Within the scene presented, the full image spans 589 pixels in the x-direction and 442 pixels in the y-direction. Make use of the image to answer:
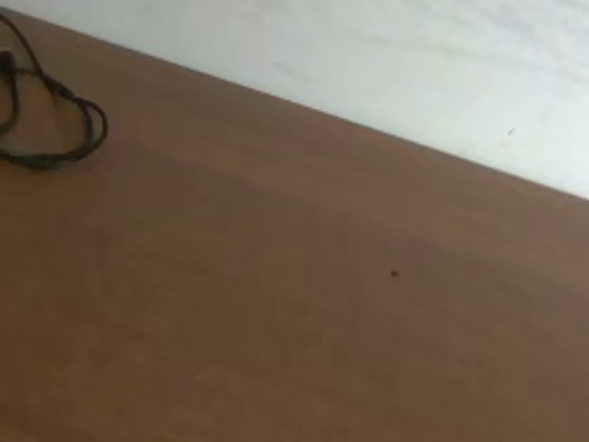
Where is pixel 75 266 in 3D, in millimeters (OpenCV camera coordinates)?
(-110, 23, 379)

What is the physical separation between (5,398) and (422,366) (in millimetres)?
204

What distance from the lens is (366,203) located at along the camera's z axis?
522 mm

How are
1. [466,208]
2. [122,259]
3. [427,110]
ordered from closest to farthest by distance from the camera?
[122,259], [466,208], [427,110]

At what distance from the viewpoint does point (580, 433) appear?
39.0cm

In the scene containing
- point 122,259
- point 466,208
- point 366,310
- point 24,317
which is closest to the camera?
point 24,317

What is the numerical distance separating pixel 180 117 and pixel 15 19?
0.177 meters

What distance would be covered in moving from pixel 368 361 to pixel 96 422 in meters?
0.142

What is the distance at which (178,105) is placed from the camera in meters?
0.560

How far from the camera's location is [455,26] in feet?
1.928

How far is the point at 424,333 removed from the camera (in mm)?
418

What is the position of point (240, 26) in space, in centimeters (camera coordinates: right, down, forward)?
(-4.4, -15.8, 60.8)

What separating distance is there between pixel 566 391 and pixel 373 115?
0.293 metres

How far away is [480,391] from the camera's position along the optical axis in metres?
0.394

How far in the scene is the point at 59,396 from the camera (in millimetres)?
310

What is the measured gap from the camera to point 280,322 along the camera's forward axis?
15.40 inches

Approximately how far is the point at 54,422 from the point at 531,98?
456mm

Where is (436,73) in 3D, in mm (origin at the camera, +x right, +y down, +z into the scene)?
(114, -119, 608)

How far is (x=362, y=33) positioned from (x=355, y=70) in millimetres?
32

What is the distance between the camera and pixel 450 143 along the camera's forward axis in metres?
0.636

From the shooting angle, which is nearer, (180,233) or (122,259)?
(122,259)

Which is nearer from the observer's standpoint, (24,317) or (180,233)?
(24,317)
